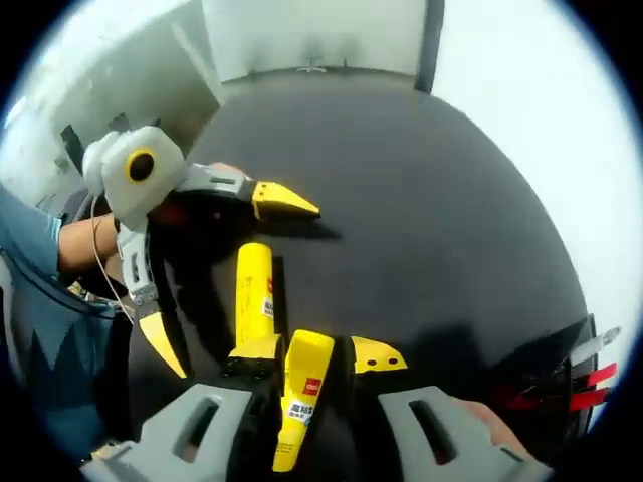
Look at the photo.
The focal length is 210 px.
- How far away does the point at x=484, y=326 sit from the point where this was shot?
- 0.146 m
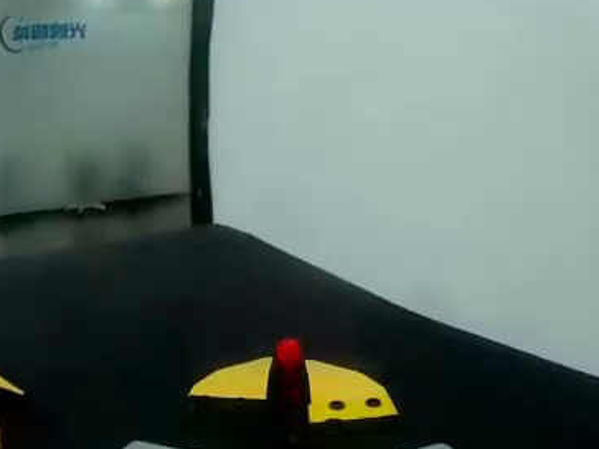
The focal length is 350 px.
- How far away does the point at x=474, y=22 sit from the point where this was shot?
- 0.329 m
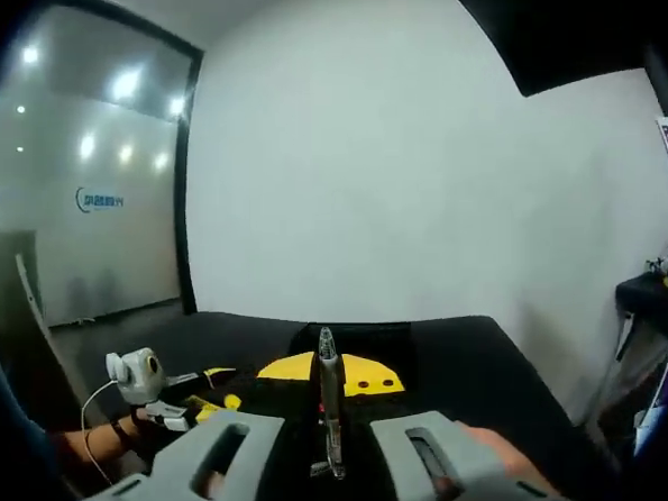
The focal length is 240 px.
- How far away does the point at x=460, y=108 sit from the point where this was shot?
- 0.588 m
